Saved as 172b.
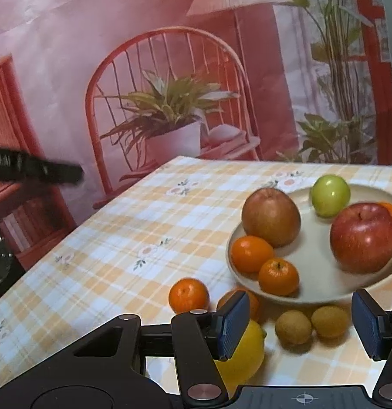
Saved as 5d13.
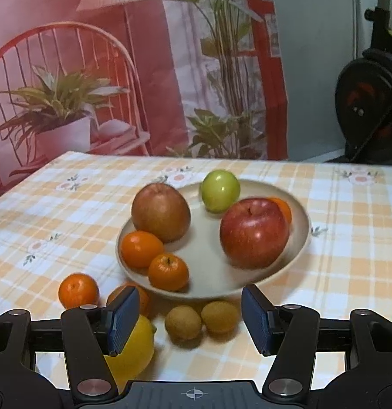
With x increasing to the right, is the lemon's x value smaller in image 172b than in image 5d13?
no
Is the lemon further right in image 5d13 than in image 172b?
no
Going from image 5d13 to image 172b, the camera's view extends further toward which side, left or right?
left
